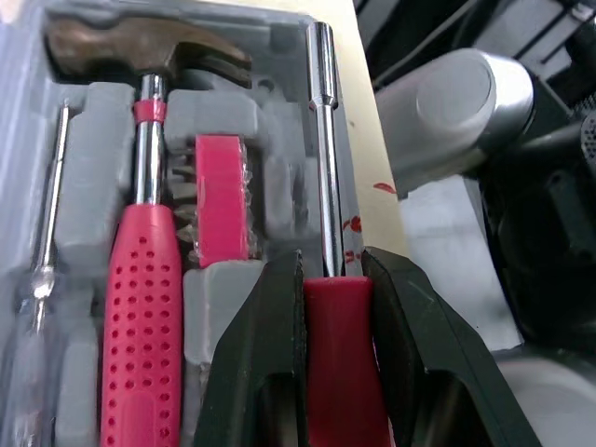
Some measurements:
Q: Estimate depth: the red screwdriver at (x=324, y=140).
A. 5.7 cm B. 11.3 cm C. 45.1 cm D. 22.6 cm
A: B
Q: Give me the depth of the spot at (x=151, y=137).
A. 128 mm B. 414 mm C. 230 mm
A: A
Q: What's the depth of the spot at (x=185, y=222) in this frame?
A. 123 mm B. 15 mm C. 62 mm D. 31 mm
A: A
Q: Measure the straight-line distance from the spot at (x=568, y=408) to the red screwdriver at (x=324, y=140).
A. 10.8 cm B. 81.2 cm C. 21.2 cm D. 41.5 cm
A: C
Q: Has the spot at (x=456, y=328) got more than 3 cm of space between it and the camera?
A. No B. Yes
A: B
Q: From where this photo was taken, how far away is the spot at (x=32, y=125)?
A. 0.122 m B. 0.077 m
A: A
